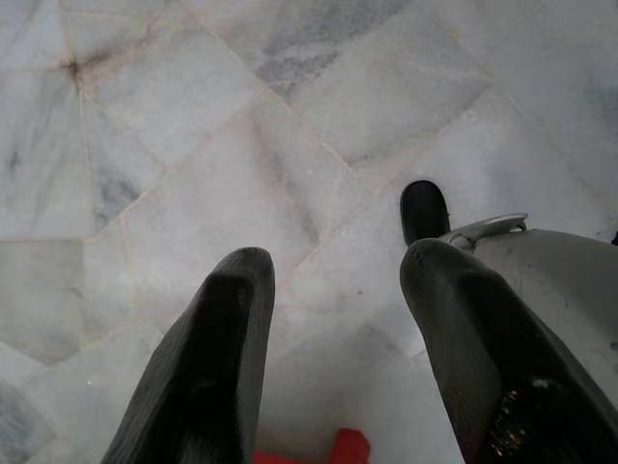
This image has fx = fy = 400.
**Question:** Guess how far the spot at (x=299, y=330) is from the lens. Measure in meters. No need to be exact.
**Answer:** About 0.72m.

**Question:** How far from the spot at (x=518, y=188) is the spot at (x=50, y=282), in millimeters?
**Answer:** About 905mm.

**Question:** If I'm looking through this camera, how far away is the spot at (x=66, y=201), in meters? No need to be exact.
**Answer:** About 0.78m.

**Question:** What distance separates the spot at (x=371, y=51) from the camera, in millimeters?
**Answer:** About 651mm.

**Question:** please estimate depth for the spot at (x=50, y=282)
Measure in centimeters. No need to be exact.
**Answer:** About 80cm.

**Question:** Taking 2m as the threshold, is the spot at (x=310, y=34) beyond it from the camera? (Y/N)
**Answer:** N.

